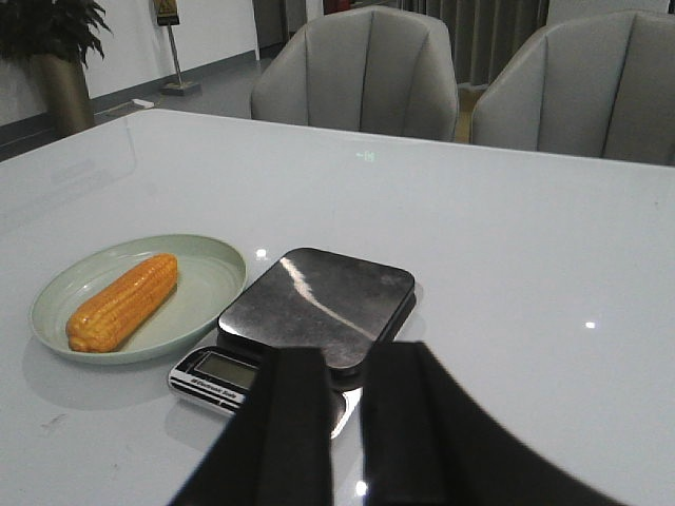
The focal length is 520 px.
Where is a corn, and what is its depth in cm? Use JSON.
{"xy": [116, 311], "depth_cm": 44.9}
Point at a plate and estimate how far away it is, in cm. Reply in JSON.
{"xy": [212, 268], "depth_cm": 56.1}
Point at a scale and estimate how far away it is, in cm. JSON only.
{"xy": [333, 303], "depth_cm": 44.8}
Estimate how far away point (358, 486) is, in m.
0.341
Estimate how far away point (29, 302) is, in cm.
54.2
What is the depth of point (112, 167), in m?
0.867
